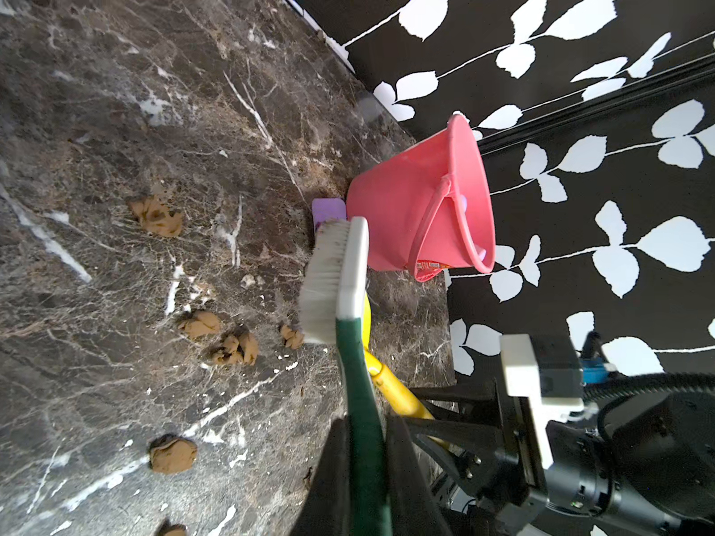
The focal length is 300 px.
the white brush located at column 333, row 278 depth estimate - 5.4 in
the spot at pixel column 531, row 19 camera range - 19.7 in
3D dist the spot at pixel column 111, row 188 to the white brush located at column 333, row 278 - 7.7 in
